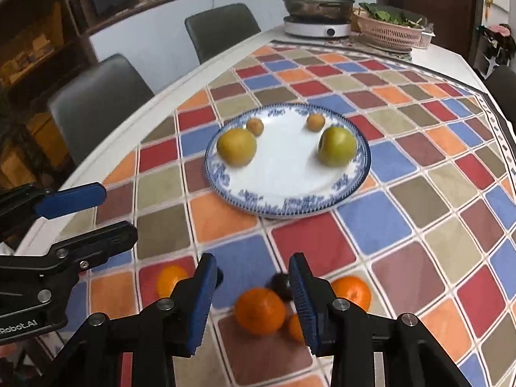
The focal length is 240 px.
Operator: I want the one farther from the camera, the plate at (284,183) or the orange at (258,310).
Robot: plate
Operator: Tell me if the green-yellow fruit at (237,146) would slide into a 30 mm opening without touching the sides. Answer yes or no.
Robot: No
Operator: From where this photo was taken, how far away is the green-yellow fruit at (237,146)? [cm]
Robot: 28.2
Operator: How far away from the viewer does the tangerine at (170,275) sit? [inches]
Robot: 7.9
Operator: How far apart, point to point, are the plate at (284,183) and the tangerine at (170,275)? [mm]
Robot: 164
